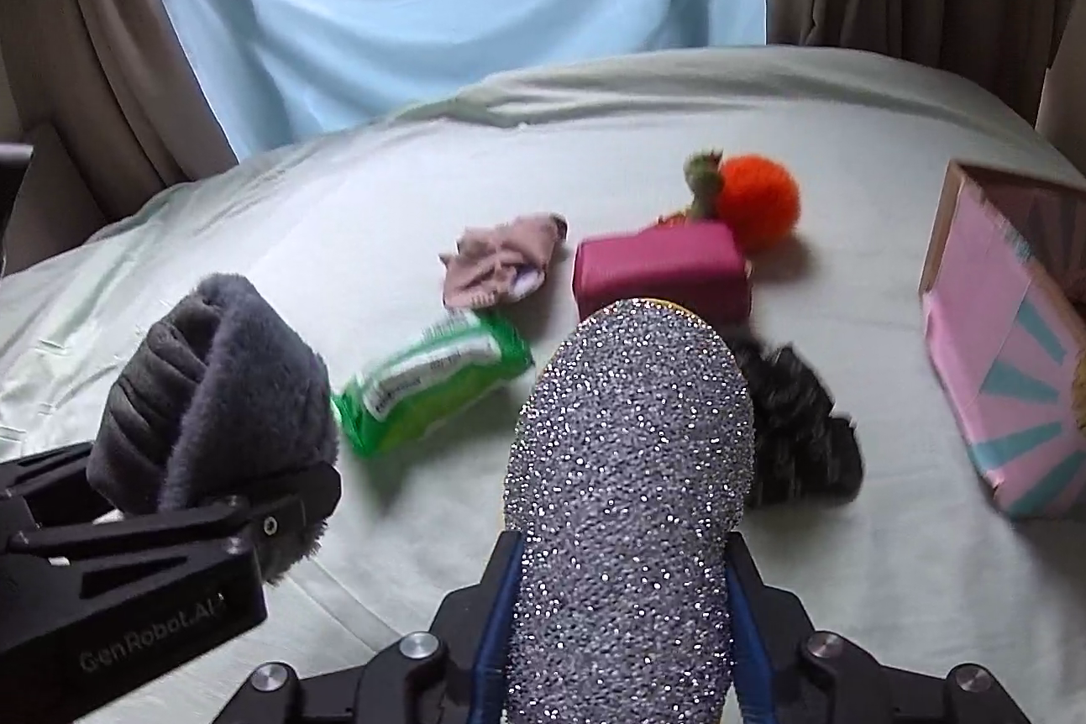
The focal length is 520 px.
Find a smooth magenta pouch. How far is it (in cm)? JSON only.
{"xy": [658, 273], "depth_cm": 26.7}
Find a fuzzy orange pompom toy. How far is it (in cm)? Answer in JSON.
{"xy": [755, 191], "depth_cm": 29.1}
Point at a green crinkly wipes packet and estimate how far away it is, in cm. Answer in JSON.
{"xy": [432, 380], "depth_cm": 23.8}
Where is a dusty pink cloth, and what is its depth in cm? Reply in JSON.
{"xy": [498, 260], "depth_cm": 30.6}
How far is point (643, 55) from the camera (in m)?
0.53
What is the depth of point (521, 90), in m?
0.53
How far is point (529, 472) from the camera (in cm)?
11.3
